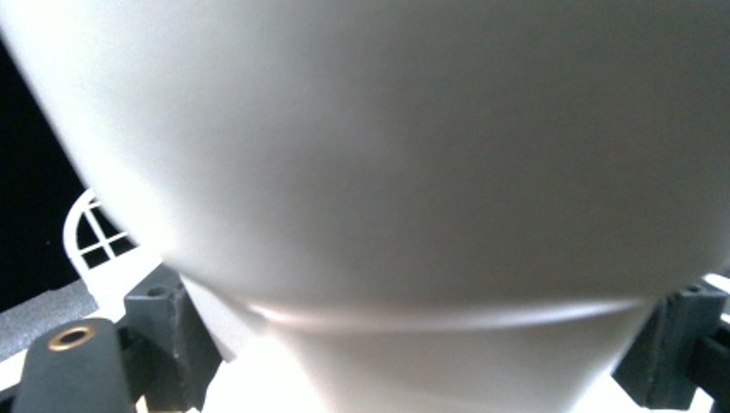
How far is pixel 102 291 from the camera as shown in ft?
0.747
